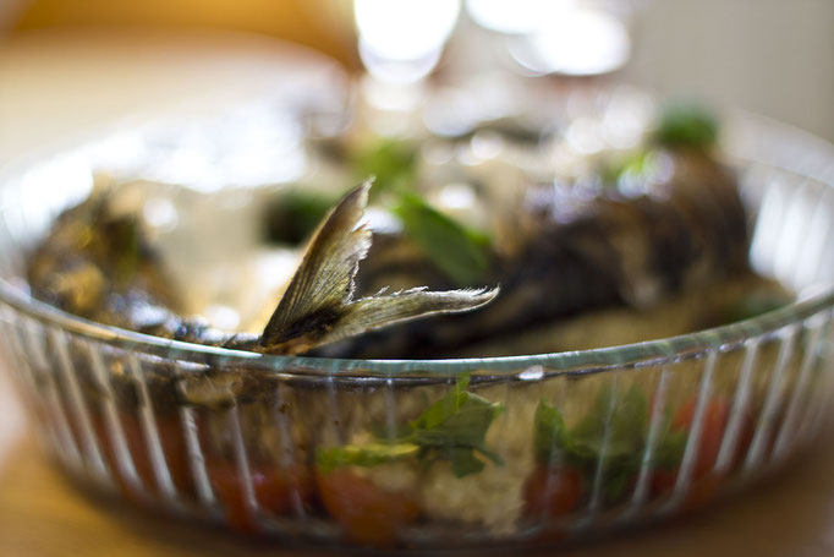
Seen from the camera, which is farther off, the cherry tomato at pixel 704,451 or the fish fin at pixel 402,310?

I think the cherry tomato.

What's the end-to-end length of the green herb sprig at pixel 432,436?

It's 4.6 centimeters long.

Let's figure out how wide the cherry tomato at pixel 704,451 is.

About 2.0 centimeters.

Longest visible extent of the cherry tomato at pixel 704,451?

Approximately 3.0 centimeters.

